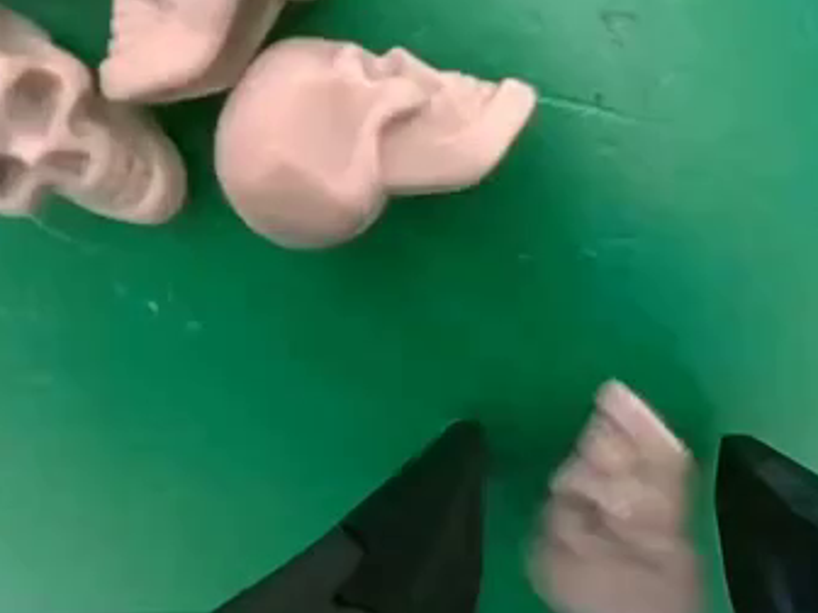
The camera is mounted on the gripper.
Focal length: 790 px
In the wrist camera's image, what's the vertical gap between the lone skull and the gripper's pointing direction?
up by 0.1 inches
